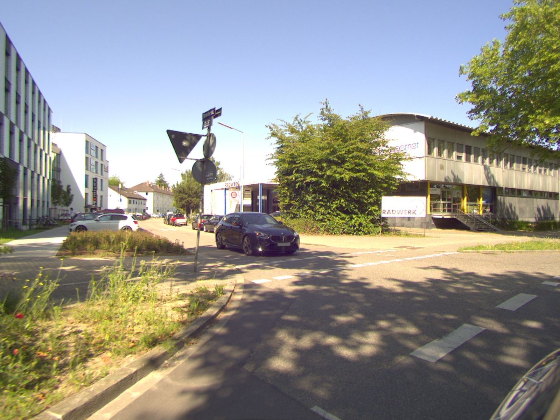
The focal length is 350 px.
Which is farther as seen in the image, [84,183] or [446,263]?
[84,183]

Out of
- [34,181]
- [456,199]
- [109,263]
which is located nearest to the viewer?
[109,263]

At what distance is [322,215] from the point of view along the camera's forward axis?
73.9ft

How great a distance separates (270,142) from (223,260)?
1491cm

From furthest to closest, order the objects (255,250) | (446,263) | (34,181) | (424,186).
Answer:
(34,181)
(424,186)
(255,250)
(446,263)

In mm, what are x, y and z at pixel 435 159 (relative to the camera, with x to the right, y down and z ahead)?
(12721, -4031, 29573)

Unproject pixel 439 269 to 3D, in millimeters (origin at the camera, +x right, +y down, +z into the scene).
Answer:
(3937, 1421, 8940)

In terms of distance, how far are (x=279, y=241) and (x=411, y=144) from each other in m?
22.5

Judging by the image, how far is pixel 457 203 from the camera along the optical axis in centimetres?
3447

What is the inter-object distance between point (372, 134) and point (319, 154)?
6.22m

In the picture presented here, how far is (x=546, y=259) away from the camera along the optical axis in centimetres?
1162

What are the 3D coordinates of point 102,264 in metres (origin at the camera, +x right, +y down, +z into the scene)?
(-4.52, 1.32, 8.56)

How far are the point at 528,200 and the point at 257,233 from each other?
136 feet

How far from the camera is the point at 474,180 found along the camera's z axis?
109 feet

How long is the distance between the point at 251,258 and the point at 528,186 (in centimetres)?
4093

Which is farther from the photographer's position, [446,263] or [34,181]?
[34,181]

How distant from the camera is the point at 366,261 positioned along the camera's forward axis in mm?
10130

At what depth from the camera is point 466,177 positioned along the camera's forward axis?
106 ft

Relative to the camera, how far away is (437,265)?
32.1 ft

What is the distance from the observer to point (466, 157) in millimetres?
32438

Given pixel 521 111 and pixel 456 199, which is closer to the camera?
pixel 521 111

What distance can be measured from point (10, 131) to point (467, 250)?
41.0m

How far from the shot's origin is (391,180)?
22.9 metres
